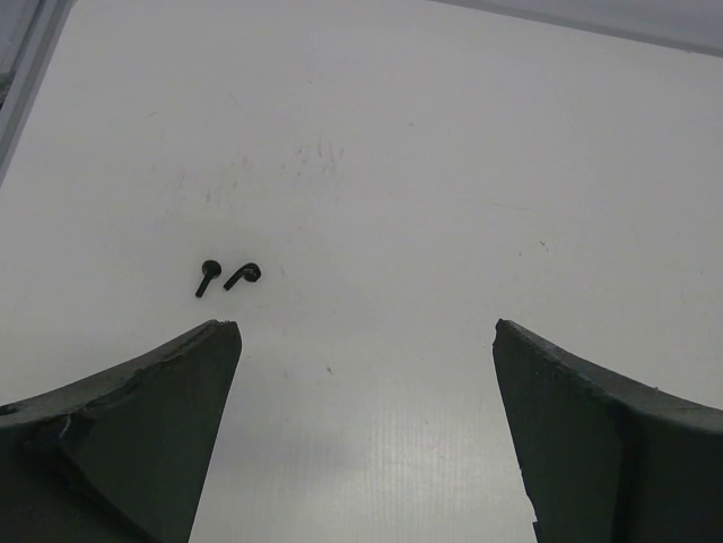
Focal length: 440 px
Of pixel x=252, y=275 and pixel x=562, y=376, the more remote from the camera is pixel x=252, y=275.
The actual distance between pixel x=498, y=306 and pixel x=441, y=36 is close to 31.2 cm.
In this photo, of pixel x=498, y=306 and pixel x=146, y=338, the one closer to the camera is pixel x=146, y=338.
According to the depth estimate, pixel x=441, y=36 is 49.3 cm from the camera.
